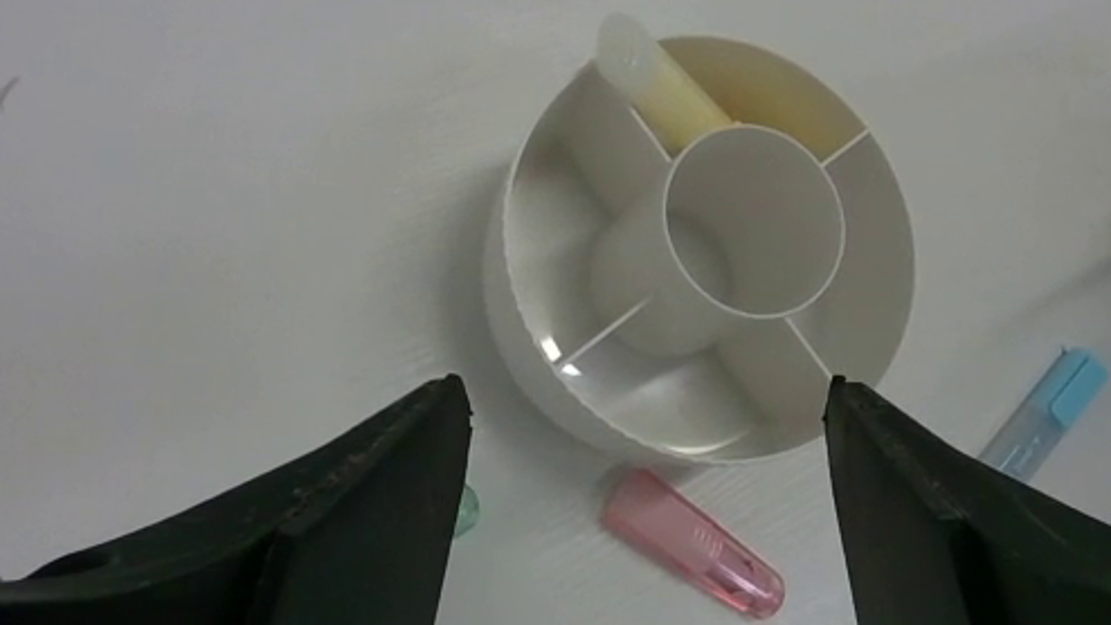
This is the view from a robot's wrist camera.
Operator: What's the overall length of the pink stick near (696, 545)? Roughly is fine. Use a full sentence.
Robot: The real-world length of the pink stick near (696, 545) comes to approximately 9 centimetres.
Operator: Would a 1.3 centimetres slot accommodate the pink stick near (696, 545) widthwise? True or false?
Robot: false
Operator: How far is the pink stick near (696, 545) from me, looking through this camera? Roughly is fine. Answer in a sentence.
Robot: The camera's distance to the pink stick near (696, 545) comes out to 36 centimetres.
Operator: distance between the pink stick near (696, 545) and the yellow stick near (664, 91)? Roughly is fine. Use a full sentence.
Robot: The actual distance between the pink stick near (696, 545) and the yellow stick near (664, 91) is close to 18 centimetres.
